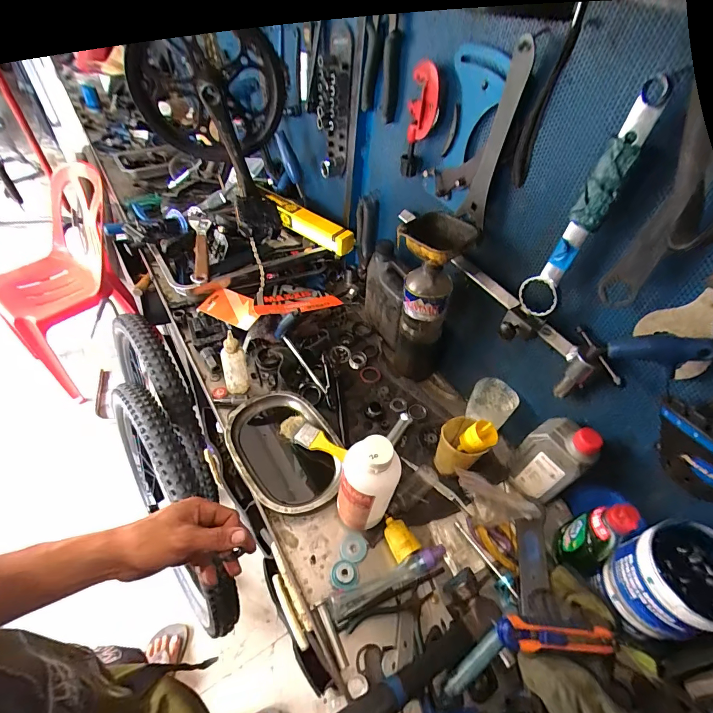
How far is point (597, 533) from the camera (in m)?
0.484
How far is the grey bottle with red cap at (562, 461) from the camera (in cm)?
56.9
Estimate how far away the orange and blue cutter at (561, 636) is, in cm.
44.5
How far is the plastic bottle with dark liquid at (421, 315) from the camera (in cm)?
69.1
